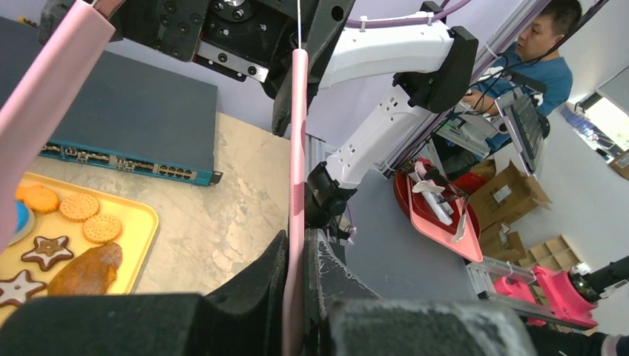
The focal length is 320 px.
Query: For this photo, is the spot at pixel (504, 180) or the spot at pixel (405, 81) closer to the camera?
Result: the spot at pixel (405, 81)
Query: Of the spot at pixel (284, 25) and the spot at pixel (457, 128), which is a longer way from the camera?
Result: the spot at pixel (457, 128)
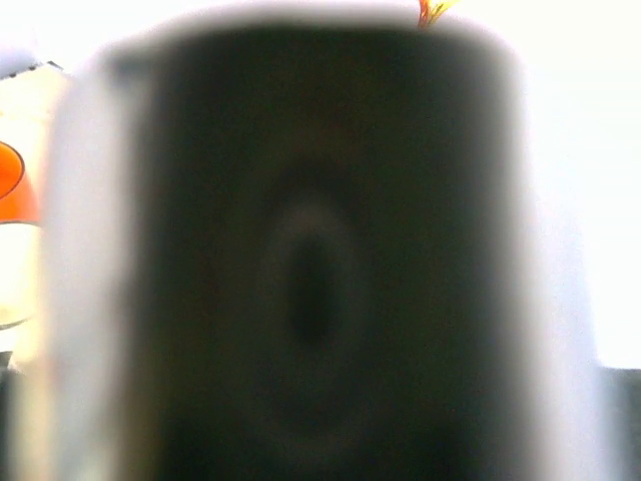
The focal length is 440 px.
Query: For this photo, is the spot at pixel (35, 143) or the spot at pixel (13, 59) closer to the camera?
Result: the spot at pixel (35, 143)
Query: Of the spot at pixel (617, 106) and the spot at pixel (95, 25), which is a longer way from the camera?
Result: the spot at pixel (95, 25)
